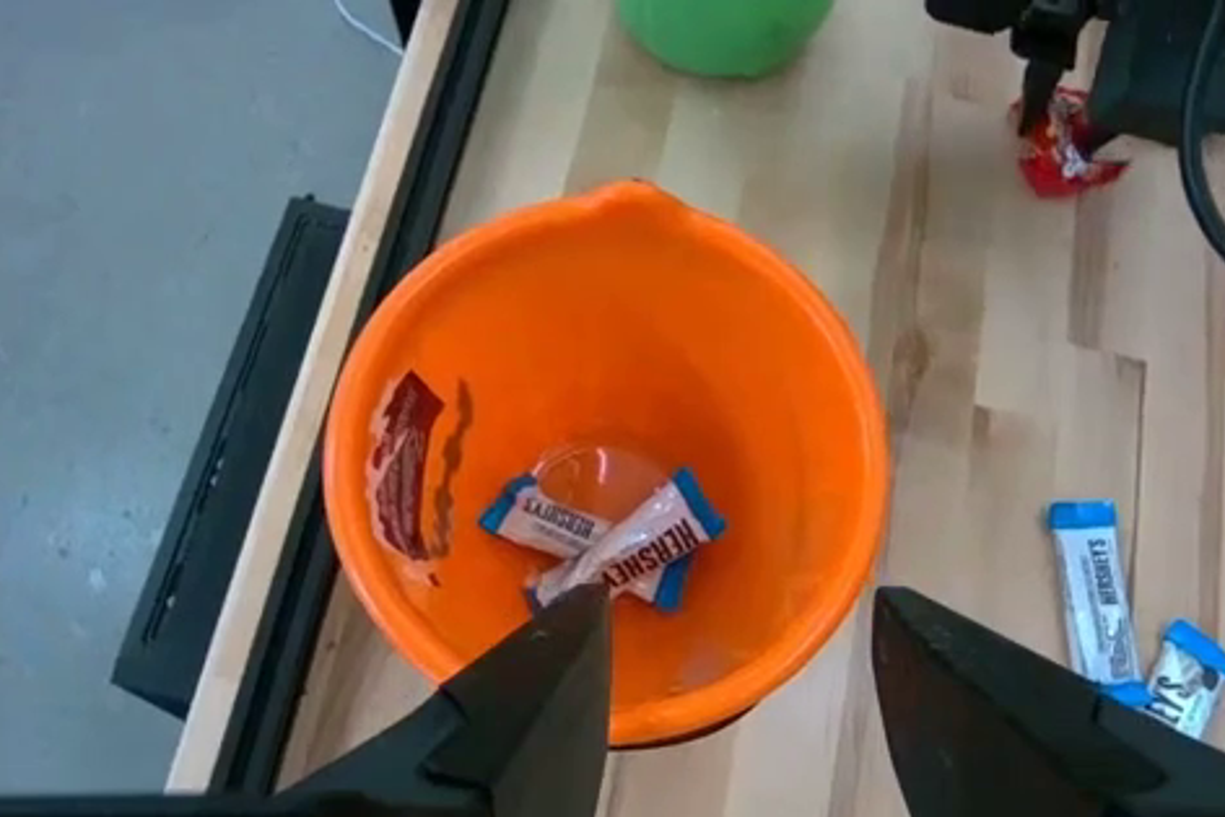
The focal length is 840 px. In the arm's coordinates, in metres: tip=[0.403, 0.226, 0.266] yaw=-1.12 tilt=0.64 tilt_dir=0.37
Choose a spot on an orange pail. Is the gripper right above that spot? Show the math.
Orange pail: pixel (805, 390)
Going straight down, the gripper lands at: (677, 679)
Error right in the picture ≈ 0.044 m
Error up in the picture ≈ 0.094 m
Picture right, in the arm's axes = (cos(yaw), sin(yaw)) = (cos(-1.12), sin(-1.12)) = (0.436, -0.900)
Picture up, in the arm's axes = (-sin(yaw), cos(yaw)) = (0.900, 0.436)
Move = error right * picture right + error up * picture up = 0.044 * (0.436, -0.900) + 0.094 * (0.900, 0.436) = (0.104, 0.001) m
New position = tip + move = (0.403, 0.226) + (0.104, 0.001) = (0.507, 0.227) m
Length of the move = sqrt(0.104^2 + 0.001^2) = 0.104 m
Lined up (within 0.02 m)? 0.104 >= 0.02, so no
